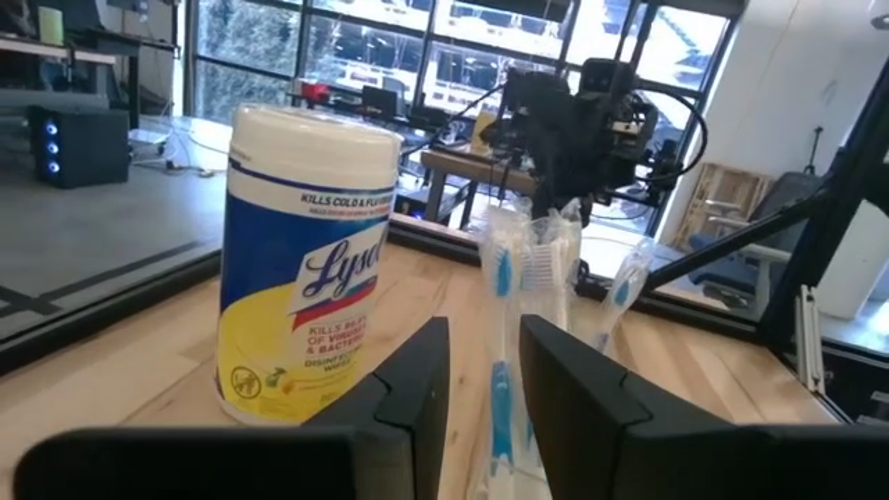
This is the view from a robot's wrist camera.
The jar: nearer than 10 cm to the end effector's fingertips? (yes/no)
no
